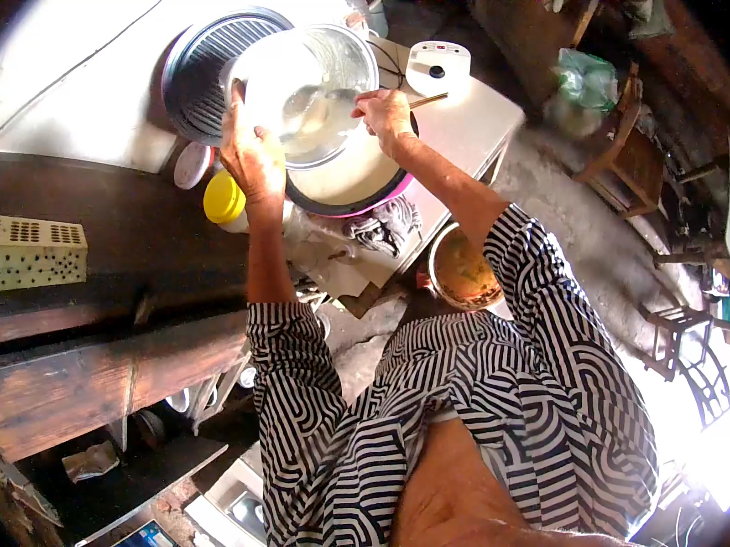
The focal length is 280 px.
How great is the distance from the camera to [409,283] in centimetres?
120.6

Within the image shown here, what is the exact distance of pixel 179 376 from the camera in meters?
0.465

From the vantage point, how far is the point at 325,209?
0.631 meters

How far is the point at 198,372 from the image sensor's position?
1.741ft

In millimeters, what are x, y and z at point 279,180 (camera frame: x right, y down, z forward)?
(-90, -98, 274)

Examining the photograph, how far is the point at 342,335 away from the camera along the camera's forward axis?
137.4cm

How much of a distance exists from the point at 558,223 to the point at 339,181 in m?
1.011

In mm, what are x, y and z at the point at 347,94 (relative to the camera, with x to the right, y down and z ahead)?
(-25, -280, 373)

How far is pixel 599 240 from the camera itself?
0.991 m

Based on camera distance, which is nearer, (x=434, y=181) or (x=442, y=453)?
(x=442, y=453)

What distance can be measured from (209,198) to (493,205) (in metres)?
0.562

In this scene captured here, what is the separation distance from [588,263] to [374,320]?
1.099m

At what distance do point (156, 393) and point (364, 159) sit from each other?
26.92 inches

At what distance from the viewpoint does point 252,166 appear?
25.7 centimetres

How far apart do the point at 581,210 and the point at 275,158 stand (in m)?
1.339

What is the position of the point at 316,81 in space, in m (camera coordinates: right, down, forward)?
(-0.079, -0.322, 0.382)

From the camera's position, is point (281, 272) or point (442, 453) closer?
point (442, 453)

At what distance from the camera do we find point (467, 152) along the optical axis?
0.567 m

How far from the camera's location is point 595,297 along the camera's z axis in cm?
101.6

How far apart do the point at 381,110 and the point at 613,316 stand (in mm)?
1459
